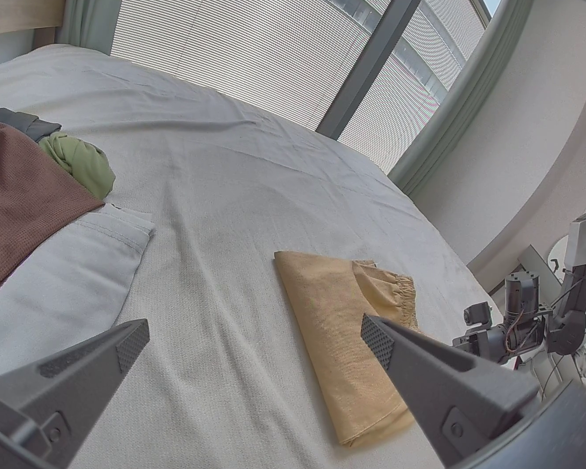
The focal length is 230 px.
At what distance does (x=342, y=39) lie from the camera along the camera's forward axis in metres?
1.05

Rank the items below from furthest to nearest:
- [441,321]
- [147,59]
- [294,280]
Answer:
[147,59] > [441,321] > [294,280]

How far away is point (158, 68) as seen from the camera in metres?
0.80

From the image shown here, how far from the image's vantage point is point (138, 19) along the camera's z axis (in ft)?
1.97

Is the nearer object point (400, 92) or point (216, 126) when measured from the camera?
point (216, 126)

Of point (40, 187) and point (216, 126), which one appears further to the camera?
point (216, 126)

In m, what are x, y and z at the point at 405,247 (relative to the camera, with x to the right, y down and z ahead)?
(0.336, 0.043, 0.666)

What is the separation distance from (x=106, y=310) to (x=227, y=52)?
48.51 inches

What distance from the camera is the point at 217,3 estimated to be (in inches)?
27.59

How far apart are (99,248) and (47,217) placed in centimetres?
6.3

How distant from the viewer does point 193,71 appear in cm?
88.7

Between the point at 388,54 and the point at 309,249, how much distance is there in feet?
4.54

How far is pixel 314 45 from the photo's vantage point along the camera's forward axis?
1.03m

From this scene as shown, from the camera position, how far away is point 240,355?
0.22 metres

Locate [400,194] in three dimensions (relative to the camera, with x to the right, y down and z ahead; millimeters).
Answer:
(617, -216, 1253)

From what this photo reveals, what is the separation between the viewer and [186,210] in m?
0.30

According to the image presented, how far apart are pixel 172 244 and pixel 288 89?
1.25m

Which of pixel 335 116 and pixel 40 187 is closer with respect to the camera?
pixel 40 187

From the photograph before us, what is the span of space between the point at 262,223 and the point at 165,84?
28.52 inches

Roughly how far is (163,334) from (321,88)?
58.12 inches

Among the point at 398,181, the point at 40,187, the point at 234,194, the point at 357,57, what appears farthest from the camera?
the point at 398,181

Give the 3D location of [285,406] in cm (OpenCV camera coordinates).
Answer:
(-0.1, 17.2, 20.3)

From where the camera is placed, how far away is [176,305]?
211 mm
